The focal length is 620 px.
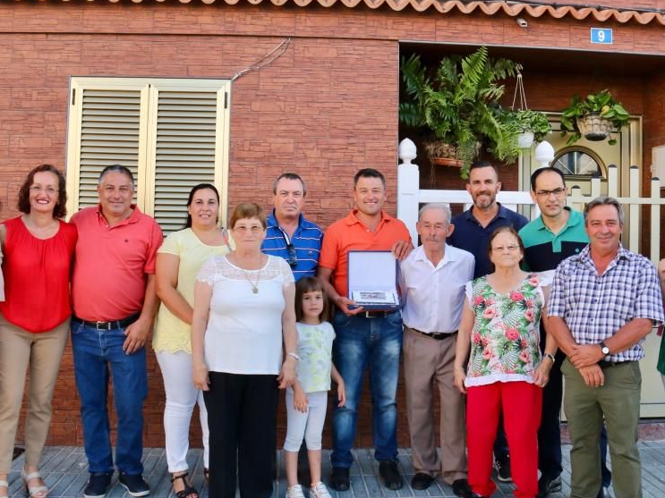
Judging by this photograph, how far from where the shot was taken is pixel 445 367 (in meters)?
4.37

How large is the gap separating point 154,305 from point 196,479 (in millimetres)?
1338

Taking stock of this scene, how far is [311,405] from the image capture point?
418cm

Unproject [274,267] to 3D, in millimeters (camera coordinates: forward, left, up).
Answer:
(3862, 358, -115)

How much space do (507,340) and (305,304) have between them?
51.9 inches

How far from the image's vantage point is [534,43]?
559 centimetres

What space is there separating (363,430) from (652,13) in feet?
14.8

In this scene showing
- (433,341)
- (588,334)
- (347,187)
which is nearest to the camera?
(588,334)

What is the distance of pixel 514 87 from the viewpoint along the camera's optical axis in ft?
21.3

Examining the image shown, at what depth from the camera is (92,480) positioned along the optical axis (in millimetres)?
4235

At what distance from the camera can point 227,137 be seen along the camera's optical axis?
5.42m

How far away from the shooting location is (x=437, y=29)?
5.52 meters

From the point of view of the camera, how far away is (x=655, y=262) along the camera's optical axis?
5.54 m

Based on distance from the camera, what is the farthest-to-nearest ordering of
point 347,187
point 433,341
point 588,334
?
1. point 347,187
2. point 433,341
3. point 588,334

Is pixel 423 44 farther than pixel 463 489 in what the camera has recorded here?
Yes

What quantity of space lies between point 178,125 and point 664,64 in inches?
186

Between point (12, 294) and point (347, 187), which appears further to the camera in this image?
point (347, 187)

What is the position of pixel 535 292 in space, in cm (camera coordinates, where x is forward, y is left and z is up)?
(394, -129, -28)

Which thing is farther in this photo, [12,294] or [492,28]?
[492,28]

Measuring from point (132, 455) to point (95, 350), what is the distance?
0.75 meters

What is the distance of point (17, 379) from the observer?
4.07m

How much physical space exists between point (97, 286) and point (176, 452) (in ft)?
4.02

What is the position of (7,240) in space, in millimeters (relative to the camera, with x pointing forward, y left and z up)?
(4072, 2099, 59)
